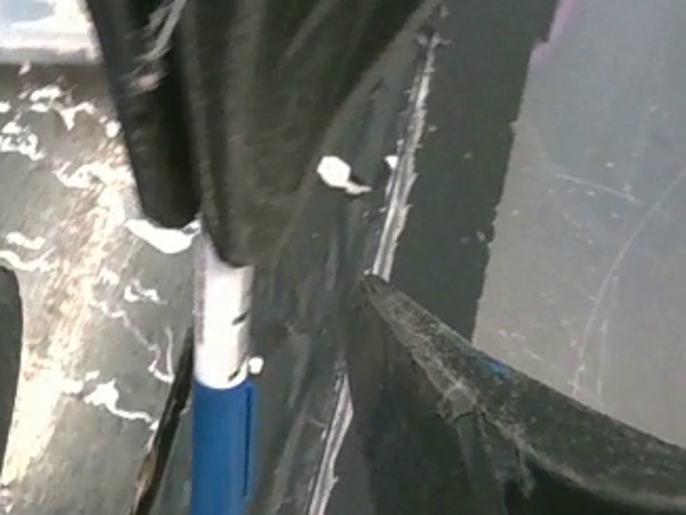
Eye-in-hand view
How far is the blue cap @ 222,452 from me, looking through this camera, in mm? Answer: Around 184 millimeters.
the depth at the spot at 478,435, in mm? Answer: 85 millimeters, roughly.
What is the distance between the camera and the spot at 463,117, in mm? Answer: Roughly 437 millimeters.
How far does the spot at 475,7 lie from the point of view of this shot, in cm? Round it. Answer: I'd estimate 45 centimeters.
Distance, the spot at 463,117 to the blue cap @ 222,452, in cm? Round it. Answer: 29 centimeters or so.
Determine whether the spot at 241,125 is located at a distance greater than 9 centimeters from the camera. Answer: Yes
